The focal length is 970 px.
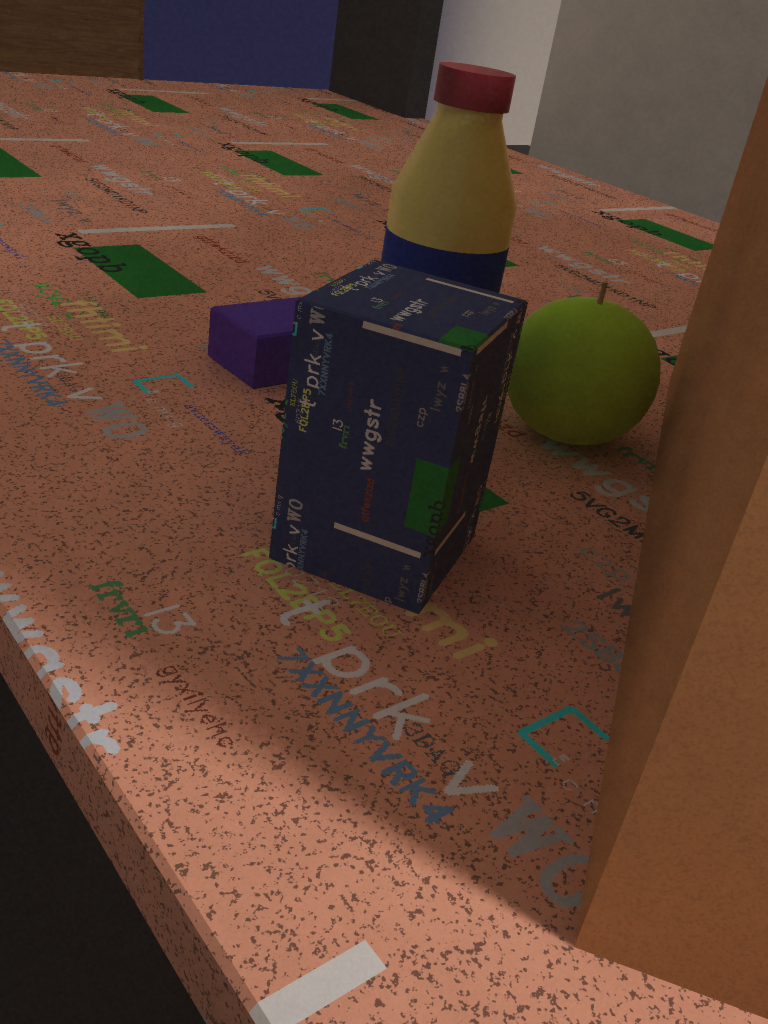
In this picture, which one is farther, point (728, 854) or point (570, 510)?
point (570, 510)

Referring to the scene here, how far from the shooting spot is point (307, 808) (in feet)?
0.822

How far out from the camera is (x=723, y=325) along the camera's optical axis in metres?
0.315

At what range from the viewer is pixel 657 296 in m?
0.714

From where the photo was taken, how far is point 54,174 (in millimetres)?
759

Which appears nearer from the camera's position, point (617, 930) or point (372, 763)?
point (617, 930)

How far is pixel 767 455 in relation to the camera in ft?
0.527

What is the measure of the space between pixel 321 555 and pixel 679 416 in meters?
0.164

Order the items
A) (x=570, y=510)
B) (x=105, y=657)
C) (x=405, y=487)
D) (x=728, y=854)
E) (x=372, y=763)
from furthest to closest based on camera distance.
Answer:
1. (x=570, y=510)
2. (x=405, y=487)
3. (x=105, y=657)
4. (x=372, y=763)
5. (x=728, y=854)

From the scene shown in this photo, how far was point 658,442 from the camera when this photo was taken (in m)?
0.486

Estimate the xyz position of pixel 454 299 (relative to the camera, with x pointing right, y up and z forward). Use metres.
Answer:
(0.023, 0.070, 0.319)

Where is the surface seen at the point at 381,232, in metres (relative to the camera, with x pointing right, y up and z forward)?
(-0.002, 0.218, 0.755)

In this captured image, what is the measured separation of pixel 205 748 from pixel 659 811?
0.123 m

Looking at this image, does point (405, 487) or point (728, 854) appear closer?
point (728, 854)

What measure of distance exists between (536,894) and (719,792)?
6.5cm

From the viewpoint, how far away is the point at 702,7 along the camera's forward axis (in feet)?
14.363

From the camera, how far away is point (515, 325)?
0.324 m

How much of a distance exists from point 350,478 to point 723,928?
170 mm

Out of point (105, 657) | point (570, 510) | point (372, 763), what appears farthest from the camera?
point (570, 510)

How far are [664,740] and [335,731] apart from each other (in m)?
0.110

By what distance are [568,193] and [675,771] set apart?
2.944 feet

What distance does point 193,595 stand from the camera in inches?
12.64

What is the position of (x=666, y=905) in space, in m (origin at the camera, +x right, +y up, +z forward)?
(0.062, -0.086, 0.212)
